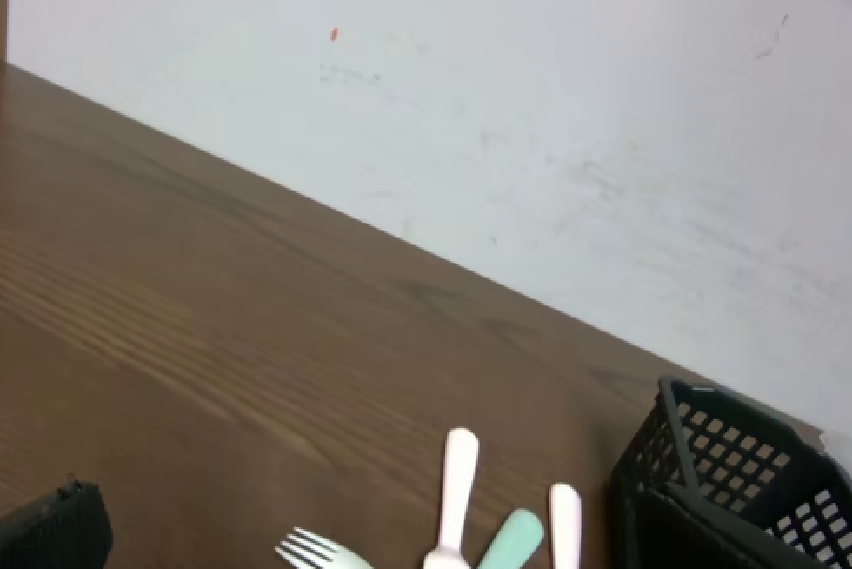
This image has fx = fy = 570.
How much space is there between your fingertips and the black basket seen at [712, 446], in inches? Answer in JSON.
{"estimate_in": 14.5}
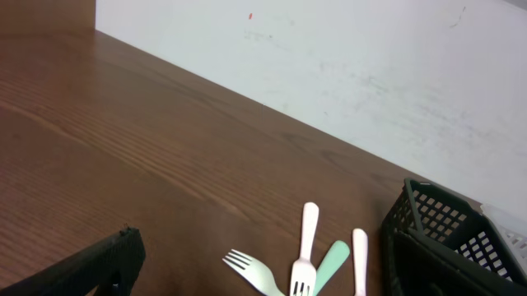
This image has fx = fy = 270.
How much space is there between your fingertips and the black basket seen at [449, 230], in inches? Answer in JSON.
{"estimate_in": 15.9}
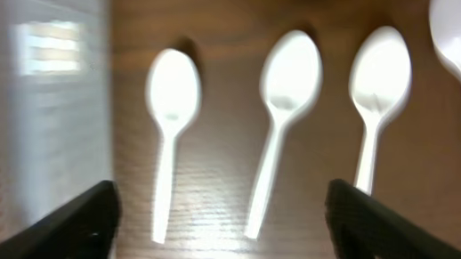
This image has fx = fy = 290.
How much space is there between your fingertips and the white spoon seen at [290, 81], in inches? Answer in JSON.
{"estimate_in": 5.7}
